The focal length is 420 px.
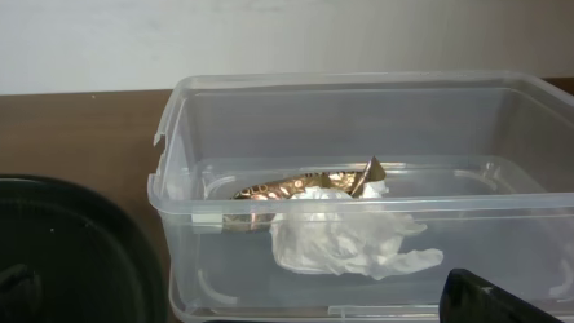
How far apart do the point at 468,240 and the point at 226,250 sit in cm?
14.5

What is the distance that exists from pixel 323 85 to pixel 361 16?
25.9 cm

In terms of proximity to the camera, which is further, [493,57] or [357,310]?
[493,57]

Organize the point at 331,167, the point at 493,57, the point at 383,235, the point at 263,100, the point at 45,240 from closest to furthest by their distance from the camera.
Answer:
the point at 383,235 → the point at 45,240 → the point at 263,100 → the point at 331,167 → the point at 493,57

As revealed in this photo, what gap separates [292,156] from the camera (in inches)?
17.09

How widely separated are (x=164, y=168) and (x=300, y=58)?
16.14 inches

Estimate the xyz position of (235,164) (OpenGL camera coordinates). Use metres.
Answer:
(-0.053, -0.003, -0.429)

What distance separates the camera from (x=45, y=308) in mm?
281

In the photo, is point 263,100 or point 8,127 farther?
point 8,127

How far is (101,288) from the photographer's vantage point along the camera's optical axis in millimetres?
298

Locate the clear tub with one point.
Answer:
[217, 163]

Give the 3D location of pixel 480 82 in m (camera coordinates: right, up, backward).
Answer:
(0.183, 0.077, -0.420)

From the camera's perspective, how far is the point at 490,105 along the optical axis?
0.43m

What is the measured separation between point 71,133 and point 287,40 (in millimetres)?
322

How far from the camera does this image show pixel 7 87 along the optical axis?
567 millimetres

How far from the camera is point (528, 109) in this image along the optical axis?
0.41 m

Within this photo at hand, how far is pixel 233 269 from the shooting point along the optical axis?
0.29m

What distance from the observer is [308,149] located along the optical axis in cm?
43.1
